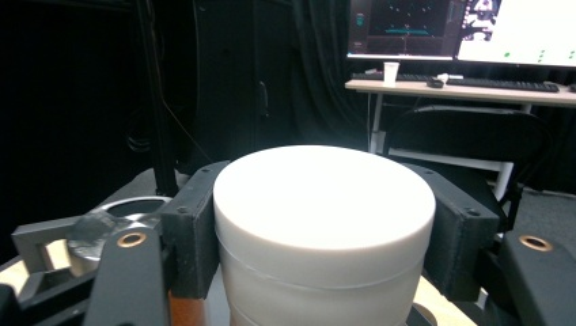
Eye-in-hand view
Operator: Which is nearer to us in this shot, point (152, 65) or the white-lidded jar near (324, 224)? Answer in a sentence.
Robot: Of the white-lidded jar near (324, 224) and point (152, 65), the one nearer the lens is the white-lidded jar near (324, 224).
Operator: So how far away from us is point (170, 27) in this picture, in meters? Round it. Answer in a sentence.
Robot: In this image, the depth of point (170, 27) is roughly 1.48 meters.
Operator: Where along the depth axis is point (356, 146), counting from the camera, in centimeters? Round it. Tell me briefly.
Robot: The distance from the camera to point (356, 146) is 235 centimeters.
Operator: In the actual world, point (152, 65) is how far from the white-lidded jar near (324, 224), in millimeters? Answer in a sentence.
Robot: Taking depth into account, point (152, 65) and the white-lidded jar near (324, 224) are 1237 millimeters apart.
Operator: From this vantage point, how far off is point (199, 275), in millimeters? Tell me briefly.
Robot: Along the camera's viewing axis, point (199, 275) is 77 millimeters out.
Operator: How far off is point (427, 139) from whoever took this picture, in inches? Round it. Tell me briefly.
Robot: The depth of point (427, 139) is 39 inches.
